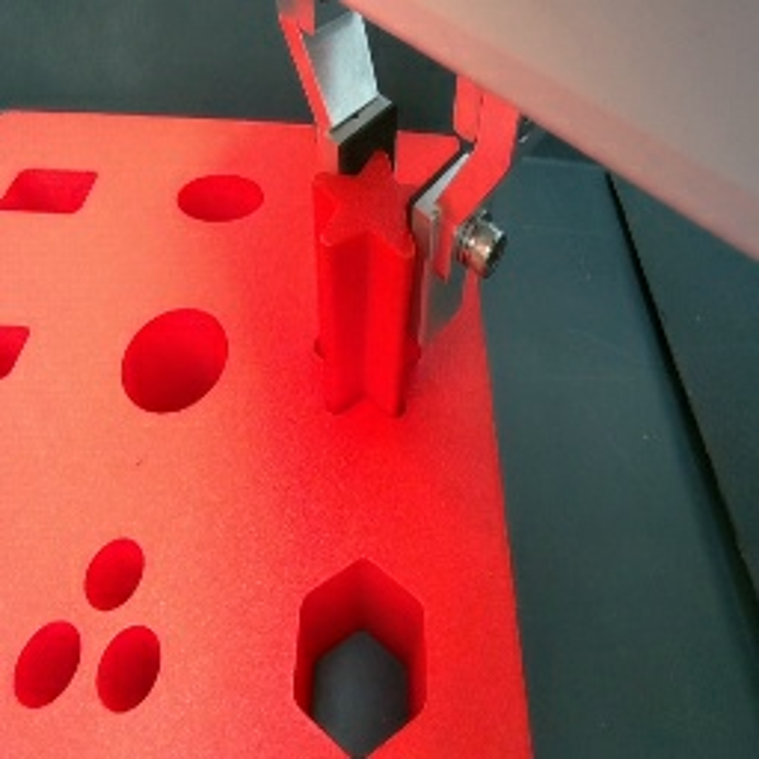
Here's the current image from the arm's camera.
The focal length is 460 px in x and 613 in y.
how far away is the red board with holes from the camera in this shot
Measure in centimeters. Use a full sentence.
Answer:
From the lens, the red board with holes is about 13.2cm away.
